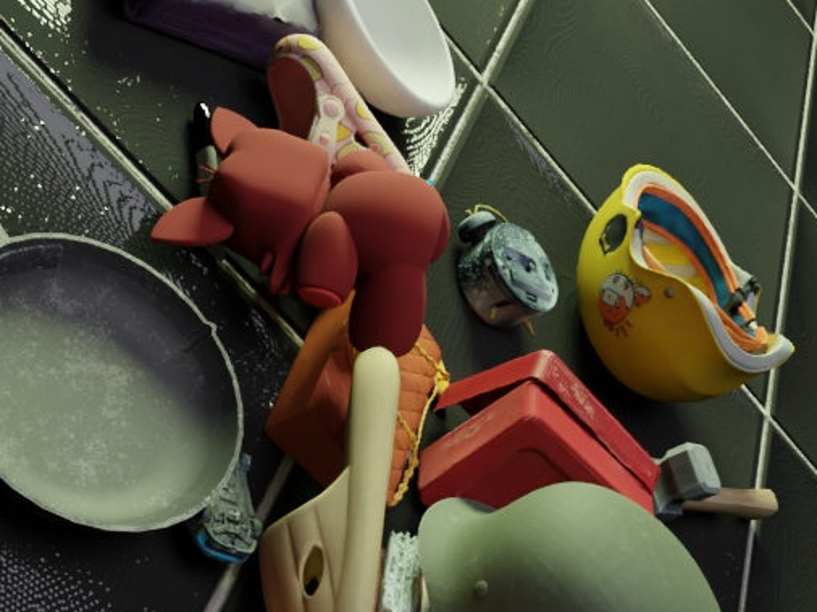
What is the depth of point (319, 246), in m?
1.01
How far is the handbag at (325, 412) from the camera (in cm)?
110.5
